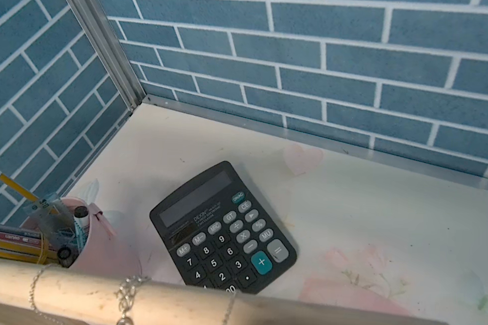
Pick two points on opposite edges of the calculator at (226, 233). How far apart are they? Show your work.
Physical size ≈ 12.0 cm
Edge pixels: (178, 270), (263, 206)
Size in the image = √((263 − 178)² + (270 − 206)²) = 106 px
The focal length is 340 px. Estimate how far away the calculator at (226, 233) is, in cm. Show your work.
Depth = focal length × physical size / size in the image = 340 × 12.0 / 106 = 38.5 cm
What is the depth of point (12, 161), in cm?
51.4
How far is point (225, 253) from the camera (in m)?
0.380
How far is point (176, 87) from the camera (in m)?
0.595
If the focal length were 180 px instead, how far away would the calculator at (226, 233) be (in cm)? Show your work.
Depth = focal length × physical size / size in the image = 180 × 12.0 / 106 = 20.4 cm
